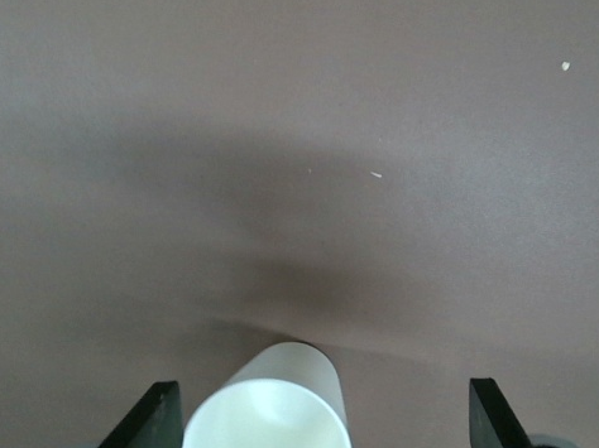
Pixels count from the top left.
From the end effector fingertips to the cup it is 14.4 cm.
